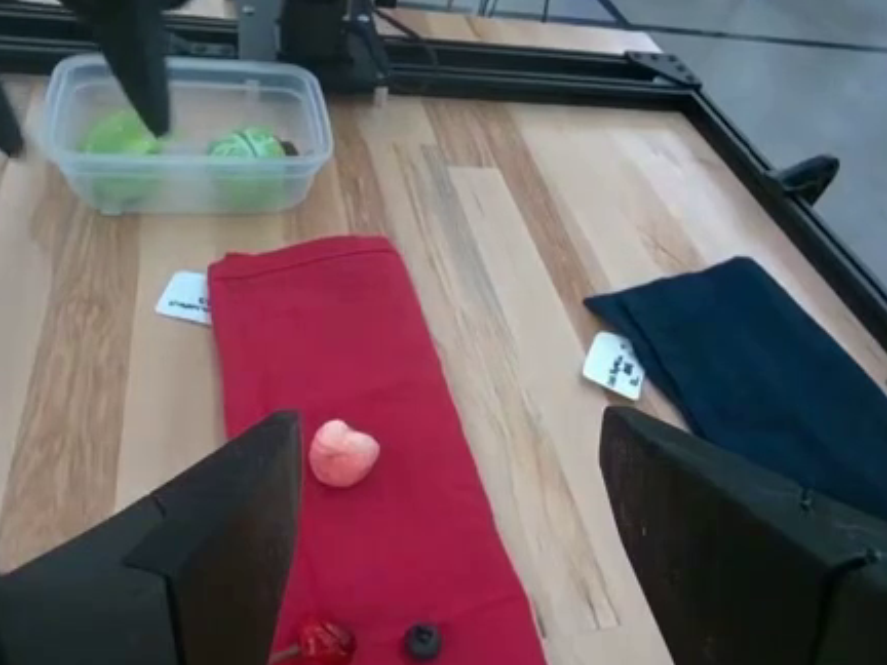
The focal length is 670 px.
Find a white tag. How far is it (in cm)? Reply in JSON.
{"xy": [614, 368], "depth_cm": 40.1}
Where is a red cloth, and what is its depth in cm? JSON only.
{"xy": [321, 333], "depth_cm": 37.0}
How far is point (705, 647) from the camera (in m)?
0.077
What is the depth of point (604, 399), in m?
0.385
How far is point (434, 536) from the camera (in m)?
0.303
